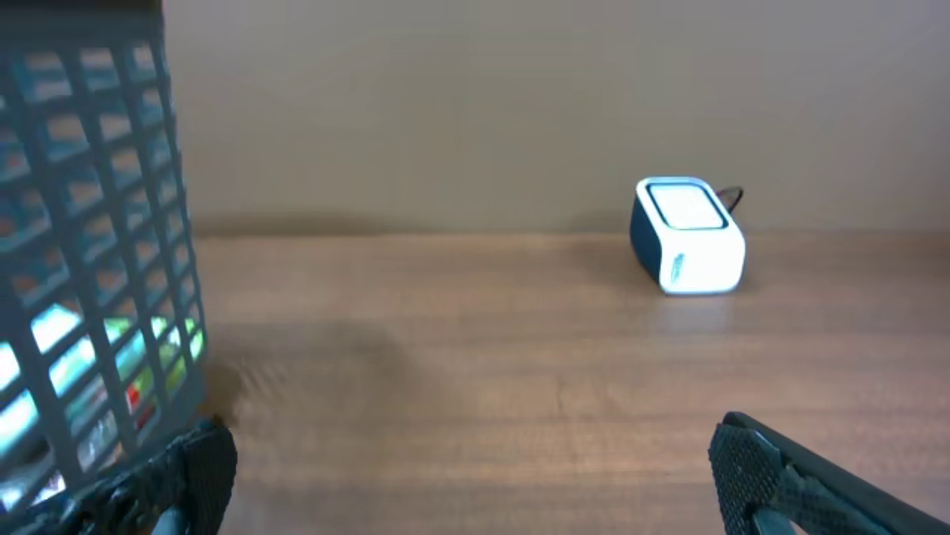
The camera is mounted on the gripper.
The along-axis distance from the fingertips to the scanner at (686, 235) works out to 37.9 cm.
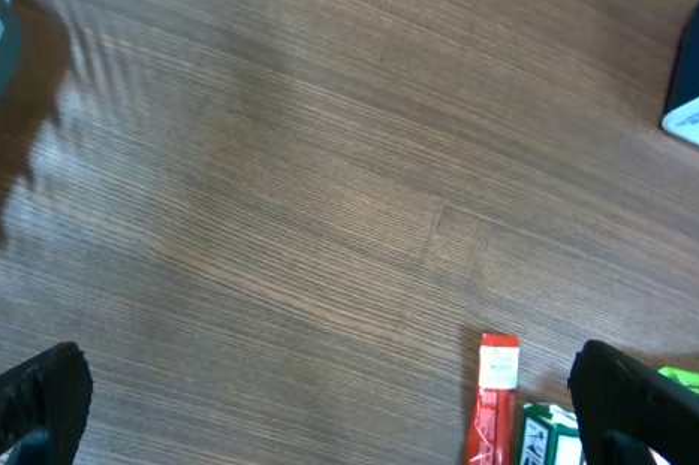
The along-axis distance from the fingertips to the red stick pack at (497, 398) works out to 14.9 cm.
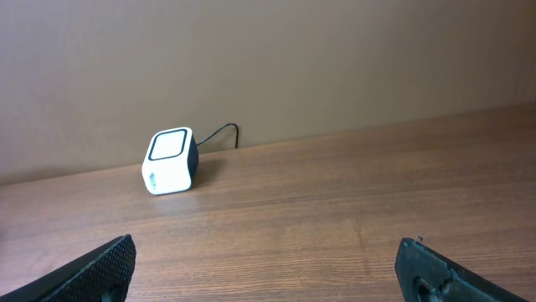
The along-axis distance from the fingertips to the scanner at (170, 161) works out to 37.3 cm.
